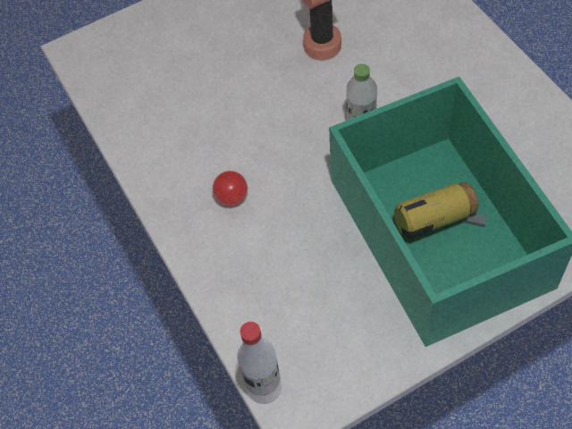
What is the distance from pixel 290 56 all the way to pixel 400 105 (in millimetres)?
386

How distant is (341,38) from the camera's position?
1863 millimetres

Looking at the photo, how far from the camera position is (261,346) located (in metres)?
1.295

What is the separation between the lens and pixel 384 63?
1.819 m

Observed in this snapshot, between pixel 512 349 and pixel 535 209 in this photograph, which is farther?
pixel 512 349

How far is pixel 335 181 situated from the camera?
164.1 cm

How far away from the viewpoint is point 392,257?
4.783 ft

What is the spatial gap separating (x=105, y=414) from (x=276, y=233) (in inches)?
31.54

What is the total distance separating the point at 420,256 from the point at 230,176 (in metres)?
0.381

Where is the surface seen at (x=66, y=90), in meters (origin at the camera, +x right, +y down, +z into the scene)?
(-0.466, -0.263, 1.840)

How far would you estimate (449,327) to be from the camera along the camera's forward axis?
145.1 centimetres

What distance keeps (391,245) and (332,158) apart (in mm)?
233

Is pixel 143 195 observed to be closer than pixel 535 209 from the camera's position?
No

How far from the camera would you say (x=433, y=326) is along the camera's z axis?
1.418m

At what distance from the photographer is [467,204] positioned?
1548mm

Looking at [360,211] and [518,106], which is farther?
[518,106]

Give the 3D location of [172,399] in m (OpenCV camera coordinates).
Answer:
(-0.280, 0.454, 2.134)
